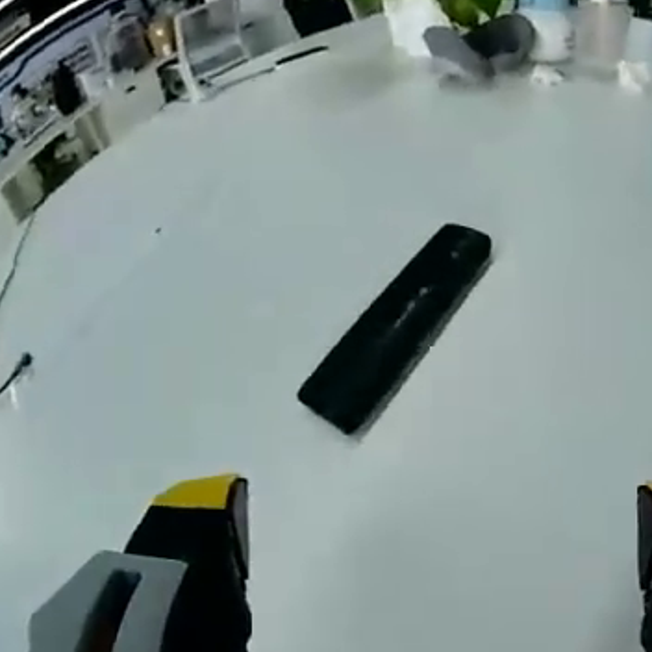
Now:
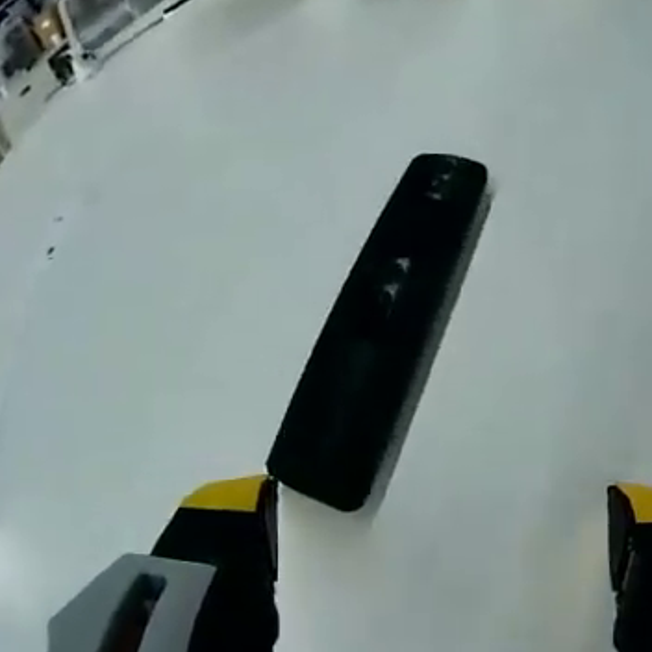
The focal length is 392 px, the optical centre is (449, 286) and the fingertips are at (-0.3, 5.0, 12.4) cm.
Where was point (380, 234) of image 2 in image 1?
[410, 270]
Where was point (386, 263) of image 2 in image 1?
[410, 288]
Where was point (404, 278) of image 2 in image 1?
[419, 300]
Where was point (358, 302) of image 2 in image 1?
[387, 306]
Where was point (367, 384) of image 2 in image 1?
[382, 356]
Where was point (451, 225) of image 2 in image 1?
[460, 272]
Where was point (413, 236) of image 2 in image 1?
[433, 275]
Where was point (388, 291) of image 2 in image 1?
[407, 305]
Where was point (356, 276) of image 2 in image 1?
[388, 292]
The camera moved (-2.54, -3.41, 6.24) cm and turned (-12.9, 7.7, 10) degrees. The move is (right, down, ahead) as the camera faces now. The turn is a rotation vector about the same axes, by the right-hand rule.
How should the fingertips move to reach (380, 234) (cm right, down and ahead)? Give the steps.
Match in image 1: (410, 270)
Lens distortion: small
Without the rotation = (410, 270) rotated by (12.9, -7.7, -10) degrees = (343, 190)
Parallax in y = 190 − 234 = -44 px
Pixels from centre = 190 − 286 = -96 px
Depth = (focal length × move down − pixels from centre × move ahead) / parallax = (392 × (-3.41) − (-96) × 6.24) / (-44) = (-1336.72 − (-599.04)) / (-44) = -737.68 / (-44) = 16.8 cm
Right of the camera = (x − centre x) × depth / focal length = (380 − 449) × 16.8 / 392 = -3.0 cm
Down from the camera = (y − centre y) × depth / focal length = (234 − 286) × 16.8 / 392 = -2.2 cm
Offset = (right, down, depth) − fingertips = (-3.0, -2.2, 16.8) − (-0.3, 5.0, 12.4) = (-2.7, -7.2, 4.4) cm
Between the fingers? no
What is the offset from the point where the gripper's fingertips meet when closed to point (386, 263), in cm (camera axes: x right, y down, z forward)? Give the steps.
Match in image 1: (410, 288)
Lens distortion: small
Without the rotation = (410, 288) rotated by (12.9, -7.7, -10) degrees = (347, 210)
Parallax in y = 210 − 263 = -53 px
Pixels from centre = 210 − 286 = -76 px
Depth = (focal length × move down − pixels from centre × move ahead) / parallax = (392 × (-3.41) − (-76) × 6.24) / (-53) = (-1336.72 − (-474.24)) / (-53) = -862.48 / (-53) = 16.3 cm
Right of the camera = (x − centre x) × depth / focal length = (386 − 449) × 16.3 / 392 = -2.6 cm
Down from the camera = (y − centre y) × depth / focal length = (263 − 286) × 16.3 / 392 = -1.0 cm
Offset = (right, down, depth) − fingertips = (-2.6, -1.0, 16.3) − (-0.3, 5.0, 12.4) = (-2.3, -6.0, 3.9) cm
Between the fingers? no
